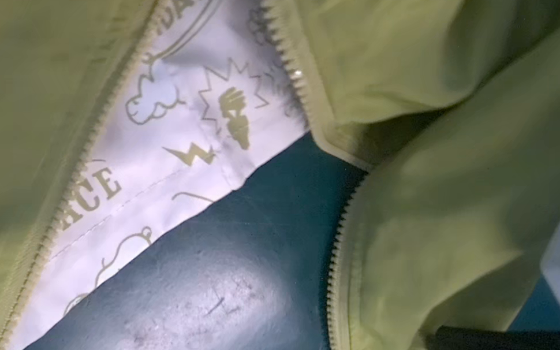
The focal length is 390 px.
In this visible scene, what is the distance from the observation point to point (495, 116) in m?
0.184

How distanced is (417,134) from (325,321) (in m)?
0.096

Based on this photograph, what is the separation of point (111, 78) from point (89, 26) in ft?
0.060

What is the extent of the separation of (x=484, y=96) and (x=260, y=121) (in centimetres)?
8.8

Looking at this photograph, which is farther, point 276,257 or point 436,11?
point 276,257

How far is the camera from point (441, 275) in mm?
200

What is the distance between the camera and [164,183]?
5.94 inches

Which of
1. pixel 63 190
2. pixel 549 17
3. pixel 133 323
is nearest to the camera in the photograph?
pixel 63 190

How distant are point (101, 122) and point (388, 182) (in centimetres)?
13.2

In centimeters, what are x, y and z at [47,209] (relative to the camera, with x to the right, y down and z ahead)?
(-8.2, 1.2, 12.1)

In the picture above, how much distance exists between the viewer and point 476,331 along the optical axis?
0.728 feet

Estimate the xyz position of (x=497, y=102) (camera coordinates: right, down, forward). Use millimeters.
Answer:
(81, -27, 183)

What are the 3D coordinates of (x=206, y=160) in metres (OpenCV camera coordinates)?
(-0.032, -0.005, 0.160)

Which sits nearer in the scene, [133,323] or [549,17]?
[133,323]

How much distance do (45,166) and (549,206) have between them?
0.637 feet

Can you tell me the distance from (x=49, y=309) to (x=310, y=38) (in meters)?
0.132

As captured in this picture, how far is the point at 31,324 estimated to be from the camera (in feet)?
0.420

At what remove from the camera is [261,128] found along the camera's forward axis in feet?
0.567

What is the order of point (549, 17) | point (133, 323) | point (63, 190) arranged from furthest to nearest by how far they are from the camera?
1. point (549, 17)
2. point (133, 323)
3. point (63, 190)

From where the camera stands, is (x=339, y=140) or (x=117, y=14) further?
(x=339, y=140)

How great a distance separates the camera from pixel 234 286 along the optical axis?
17.8cm

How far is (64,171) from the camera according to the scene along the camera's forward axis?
0.123m

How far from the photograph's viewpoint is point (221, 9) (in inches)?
5.99
